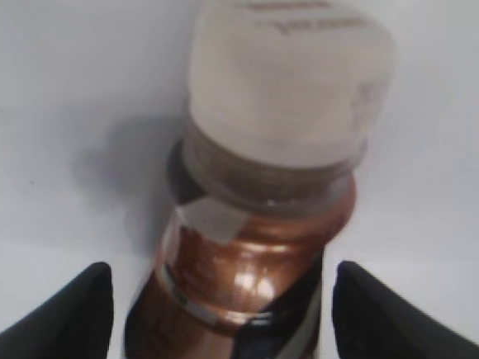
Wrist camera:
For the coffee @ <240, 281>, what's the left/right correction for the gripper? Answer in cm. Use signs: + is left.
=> -0.3
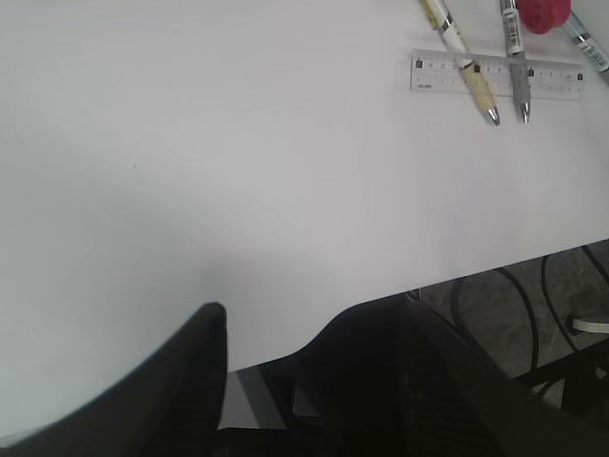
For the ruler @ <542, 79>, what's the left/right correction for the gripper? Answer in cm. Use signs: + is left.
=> -19.2
